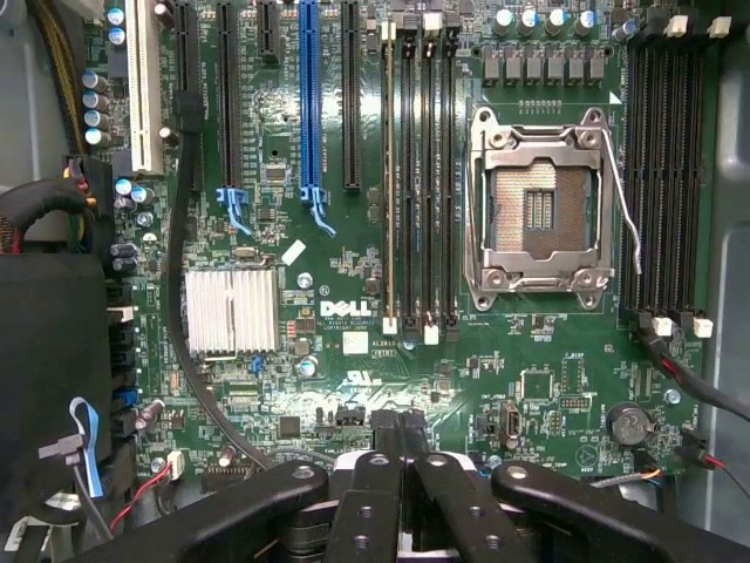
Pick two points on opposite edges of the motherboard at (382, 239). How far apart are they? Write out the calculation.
True span ~ 30.8 cm
Endpoints: (117, 239), (707, 239)
Apparent span = 707 - 117 = 590 px
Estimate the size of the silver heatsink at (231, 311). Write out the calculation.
True span ~ 4.6 cm
Endpoints: (186, 313), (276, 310)
Apparent span = sqrt((276 - 186)**2 + (313 - 310)**2) = 90 px
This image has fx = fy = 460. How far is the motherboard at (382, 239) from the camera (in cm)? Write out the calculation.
Distance from the camera = focal length * true span / apparent span = 460 * 30.8 / 590 = 24.0 cm
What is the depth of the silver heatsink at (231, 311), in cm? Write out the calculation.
Distance from the camera = focal length * true span / apparent span = 460 * 4.6 / 90 = 23.5 cm
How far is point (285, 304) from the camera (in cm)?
24.1
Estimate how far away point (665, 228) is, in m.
0.235
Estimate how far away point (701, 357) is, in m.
0.245
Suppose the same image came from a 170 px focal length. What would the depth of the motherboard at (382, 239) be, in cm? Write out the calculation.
Distance from the camera = focal length * true span / apparent span = 170 * 30.8 / 590 = 8.9 cm
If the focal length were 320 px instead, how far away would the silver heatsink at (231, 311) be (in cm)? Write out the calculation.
Distance from the camera = focal length * true span / apparent span = 320 * 4.6 / 90 = 16.4 cm
